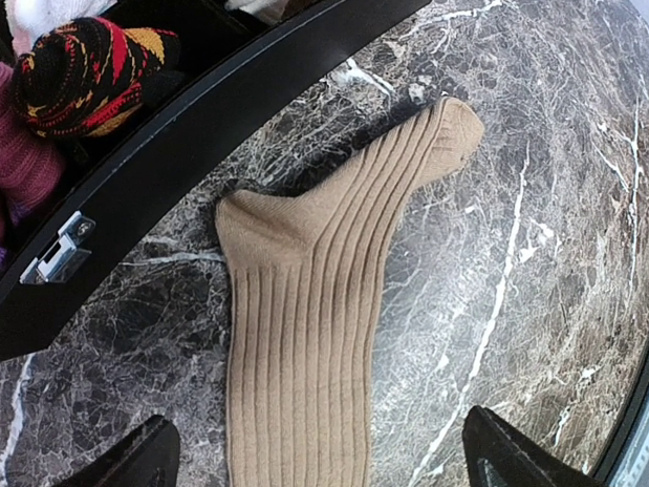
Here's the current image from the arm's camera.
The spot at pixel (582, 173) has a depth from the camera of 9.8 in.
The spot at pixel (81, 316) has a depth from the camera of 6.0 in.
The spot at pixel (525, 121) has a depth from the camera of 9.4 in.
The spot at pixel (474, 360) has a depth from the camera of 7.9 in.
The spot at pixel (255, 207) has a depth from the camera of 6.5 in.
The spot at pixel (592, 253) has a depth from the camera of 9.4 in.
